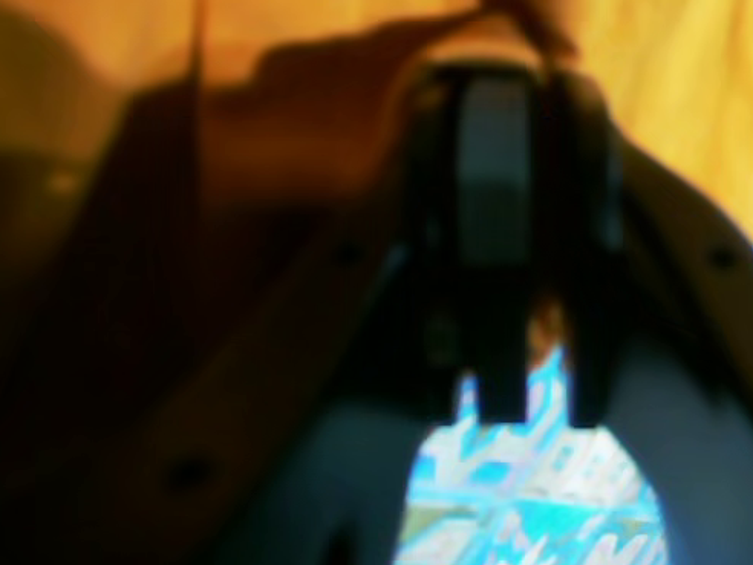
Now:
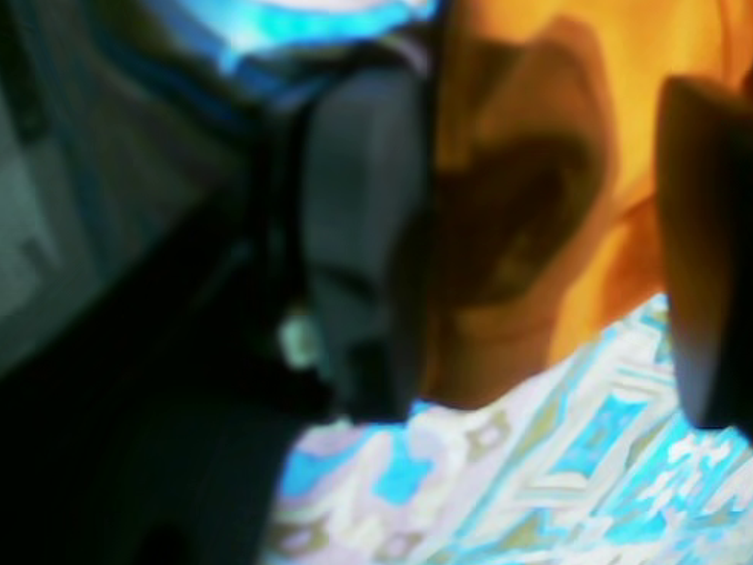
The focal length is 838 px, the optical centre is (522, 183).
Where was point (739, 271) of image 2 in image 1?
on the gripper
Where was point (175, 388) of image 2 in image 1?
on the gripper
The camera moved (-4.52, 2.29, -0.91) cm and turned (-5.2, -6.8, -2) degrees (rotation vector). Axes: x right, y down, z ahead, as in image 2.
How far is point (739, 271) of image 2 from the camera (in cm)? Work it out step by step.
Match in image 1: it moves with the camera, so can't triangulate
Estimated depth ≈ 8.6 cm
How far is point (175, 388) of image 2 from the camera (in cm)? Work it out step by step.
Match in image 1: it moves with the camera, so can't triangulate
Estimated depth ≈ 6.8 cm
